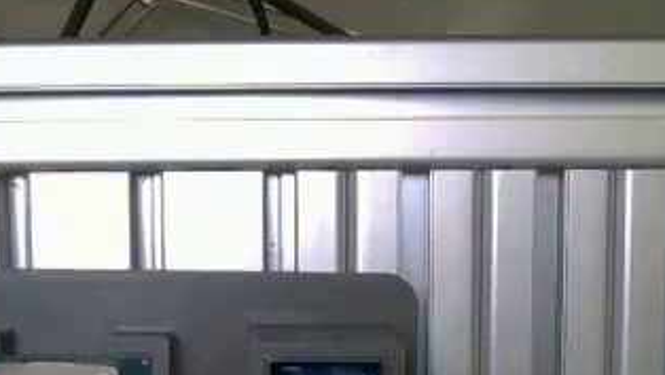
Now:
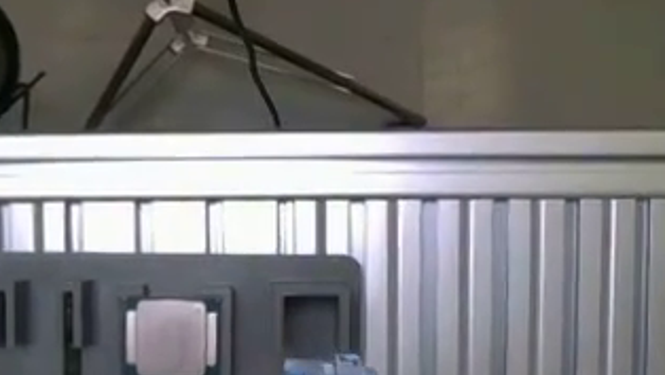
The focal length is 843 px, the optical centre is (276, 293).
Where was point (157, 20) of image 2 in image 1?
out of view
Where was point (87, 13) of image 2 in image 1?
out of view
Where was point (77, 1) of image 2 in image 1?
out of view
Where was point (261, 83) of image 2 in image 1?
hidden
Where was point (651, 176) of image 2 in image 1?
out of view
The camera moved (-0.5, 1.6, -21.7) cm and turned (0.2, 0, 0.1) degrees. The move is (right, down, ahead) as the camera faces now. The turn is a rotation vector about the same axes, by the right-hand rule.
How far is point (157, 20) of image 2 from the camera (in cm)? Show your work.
Same point in image 1: out of view, so can't triangulate
Estimated depth ≈ 91.0 cm
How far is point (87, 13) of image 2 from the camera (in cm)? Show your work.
Same point in image 1: out of view, so can't triangulate
Estimated depth ≈ 124.3 cm
